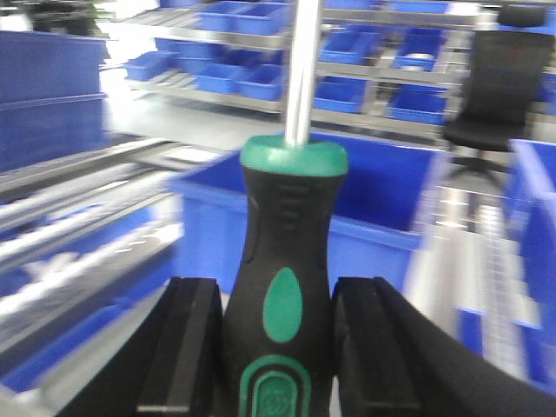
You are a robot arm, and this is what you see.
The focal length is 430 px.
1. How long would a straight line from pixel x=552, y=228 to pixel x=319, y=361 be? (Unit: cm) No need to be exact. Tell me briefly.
The direct distance between pixel x=552, y=228 and pixel x=319, y=361 works out to 60 centimetres.
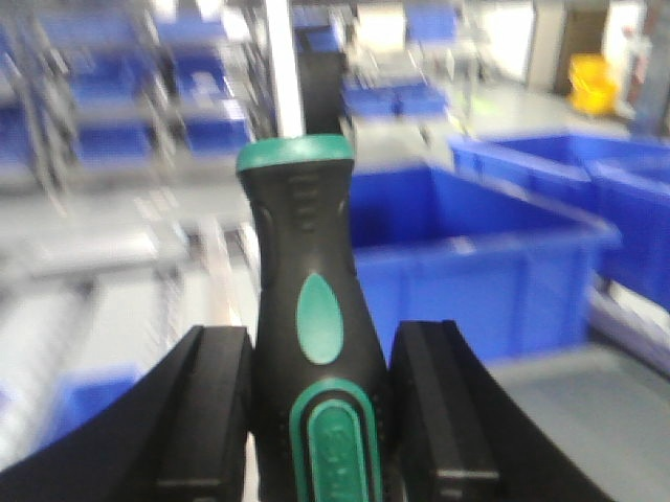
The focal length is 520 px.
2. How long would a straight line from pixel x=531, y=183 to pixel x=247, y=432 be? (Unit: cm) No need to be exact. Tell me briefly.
The direct distance between pixel x=531, y=183 and pixel x=247, y=432 works out to 95 centimetres.
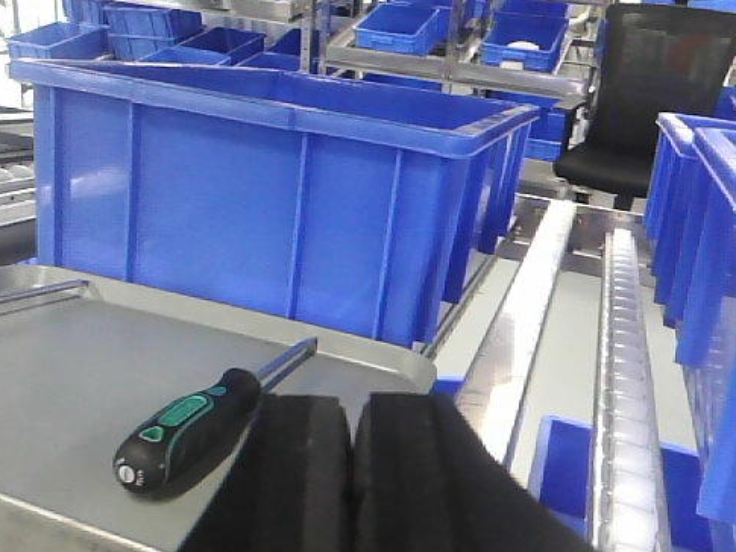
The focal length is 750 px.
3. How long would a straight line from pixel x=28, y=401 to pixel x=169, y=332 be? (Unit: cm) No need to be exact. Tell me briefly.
The direct distance between pixel x=28, y=401 and pixel x=169, y=332 works out to 12 centimetres.
